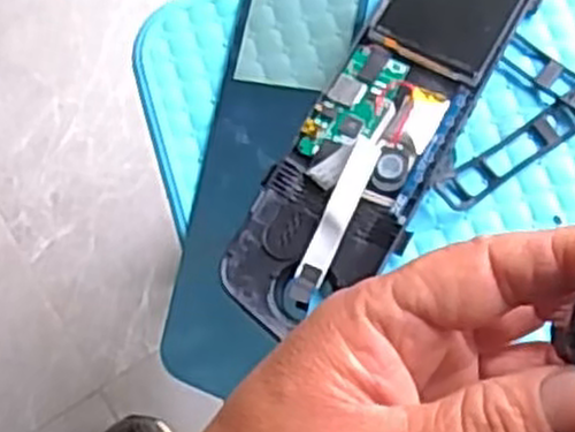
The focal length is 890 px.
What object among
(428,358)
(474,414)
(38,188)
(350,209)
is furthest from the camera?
(38,188)

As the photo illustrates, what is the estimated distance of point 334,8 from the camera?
47.7 cm

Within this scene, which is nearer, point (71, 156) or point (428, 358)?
point (428, 358)

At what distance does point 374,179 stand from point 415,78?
0.192 ft

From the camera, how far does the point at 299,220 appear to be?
0.43 m

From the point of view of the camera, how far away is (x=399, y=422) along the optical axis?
0.23m

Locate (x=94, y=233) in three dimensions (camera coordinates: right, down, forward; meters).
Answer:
(-0.203, 0.019, 0.964)

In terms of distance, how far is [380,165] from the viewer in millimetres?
434

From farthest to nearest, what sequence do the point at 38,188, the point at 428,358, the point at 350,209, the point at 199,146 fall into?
the point at 38,188
the point at 199,146
the point at 350,209
the point at 428,358

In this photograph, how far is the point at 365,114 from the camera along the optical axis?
445mm

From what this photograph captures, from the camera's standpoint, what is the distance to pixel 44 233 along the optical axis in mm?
967

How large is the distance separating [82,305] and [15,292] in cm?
7.2

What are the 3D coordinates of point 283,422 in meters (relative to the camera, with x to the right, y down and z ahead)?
(-0.001, 0.055, 0.236)

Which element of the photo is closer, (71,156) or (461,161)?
(461,161)

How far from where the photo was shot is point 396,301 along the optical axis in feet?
0.79

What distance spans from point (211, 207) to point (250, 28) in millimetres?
102

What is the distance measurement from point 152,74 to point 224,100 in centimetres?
4.3

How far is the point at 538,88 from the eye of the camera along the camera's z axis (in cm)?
44.8

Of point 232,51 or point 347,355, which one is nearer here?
point 347,355

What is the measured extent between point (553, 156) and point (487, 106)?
43 millimetres

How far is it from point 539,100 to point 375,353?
25.2cm

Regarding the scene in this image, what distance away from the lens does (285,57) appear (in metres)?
0.47

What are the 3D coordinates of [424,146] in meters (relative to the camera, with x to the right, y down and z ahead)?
(0.068, -0.034, 0.434)
